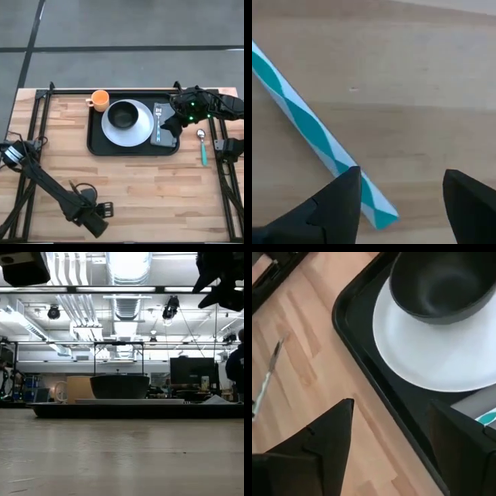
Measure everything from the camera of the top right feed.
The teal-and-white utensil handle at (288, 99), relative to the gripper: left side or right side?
Pretty sure it's left.

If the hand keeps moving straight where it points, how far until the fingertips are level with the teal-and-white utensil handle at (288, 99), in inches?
About 0.4 in, forward only.

